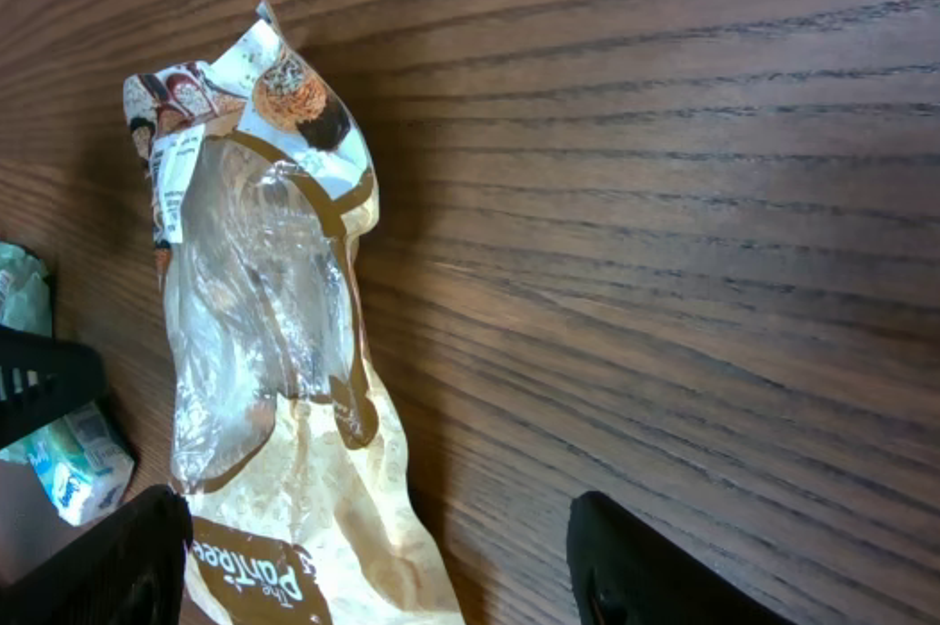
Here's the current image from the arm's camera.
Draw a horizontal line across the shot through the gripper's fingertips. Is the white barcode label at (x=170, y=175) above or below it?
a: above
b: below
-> a
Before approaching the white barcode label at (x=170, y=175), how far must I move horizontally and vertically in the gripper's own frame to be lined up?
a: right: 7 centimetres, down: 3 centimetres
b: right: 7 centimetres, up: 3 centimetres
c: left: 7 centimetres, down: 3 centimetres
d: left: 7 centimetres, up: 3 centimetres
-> d
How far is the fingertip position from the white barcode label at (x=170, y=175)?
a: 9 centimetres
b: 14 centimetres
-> b
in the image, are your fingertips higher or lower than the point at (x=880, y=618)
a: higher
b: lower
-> a
